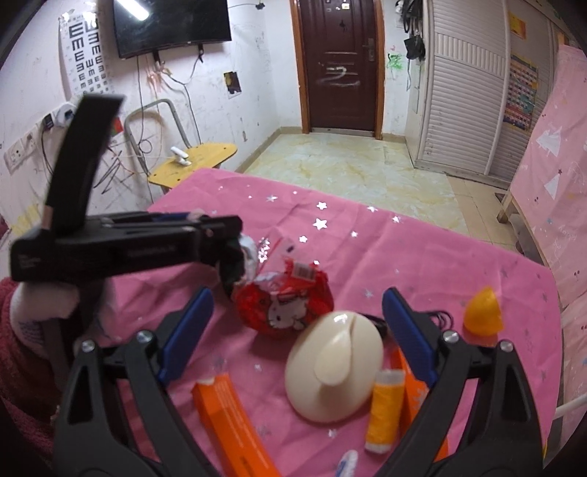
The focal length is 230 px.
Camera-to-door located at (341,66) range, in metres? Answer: 1.84
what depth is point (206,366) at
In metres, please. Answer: 0.14
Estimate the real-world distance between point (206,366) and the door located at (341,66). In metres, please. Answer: 2.53
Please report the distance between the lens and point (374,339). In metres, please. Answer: 0.12
